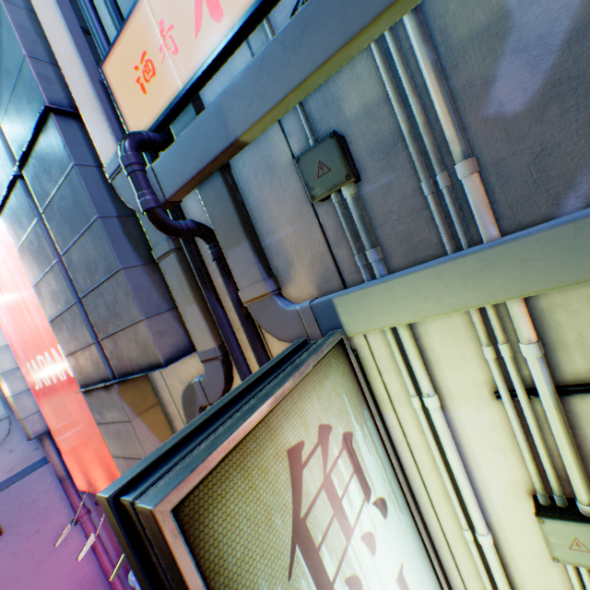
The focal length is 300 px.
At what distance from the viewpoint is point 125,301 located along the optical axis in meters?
2.81

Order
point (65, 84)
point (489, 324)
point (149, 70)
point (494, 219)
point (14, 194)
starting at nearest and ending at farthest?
point (494, 219), point (489, 324), point (149, 70), point (65, 84), point (14, 194)

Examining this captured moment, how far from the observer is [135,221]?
2.94m

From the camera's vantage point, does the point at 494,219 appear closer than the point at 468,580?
Yes

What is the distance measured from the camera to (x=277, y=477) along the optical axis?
3.85ft

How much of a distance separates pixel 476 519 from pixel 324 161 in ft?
8.31

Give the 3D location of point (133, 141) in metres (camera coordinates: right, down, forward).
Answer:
(-1.12, -1.07, 2.05)

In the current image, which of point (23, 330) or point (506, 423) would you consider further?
point (23, 330)

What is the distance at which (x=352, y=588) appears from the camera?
133 cm

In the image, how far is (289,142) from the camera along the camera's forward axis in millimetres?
2049

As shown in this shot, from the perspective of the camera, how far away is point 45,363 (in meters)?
5.13

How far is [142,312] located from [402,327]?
89.3 inches

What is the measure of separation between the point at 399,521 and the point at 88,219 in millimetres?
3451

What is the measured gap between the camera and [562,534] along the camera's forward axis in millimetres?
1662

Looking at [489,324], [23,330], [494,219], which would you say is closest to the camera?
[494,219]

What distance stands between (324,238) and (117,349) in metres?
2.55

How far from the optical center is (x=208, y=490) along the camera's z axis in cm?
94

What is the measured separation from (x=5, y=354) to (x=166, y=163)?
6.57 m

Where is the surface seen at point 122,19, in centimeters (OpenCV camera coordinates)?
(-134, -214, 229)

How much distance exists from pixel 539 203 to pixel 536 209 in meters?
0.03

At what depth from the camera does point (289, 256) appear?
229 centimetres

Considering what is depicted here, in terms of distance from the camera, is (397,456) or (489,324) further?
(397,456)

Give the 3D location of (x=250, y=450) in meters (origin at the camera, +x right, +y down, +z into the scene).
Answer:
(-0.17, 0.58, 1.11)
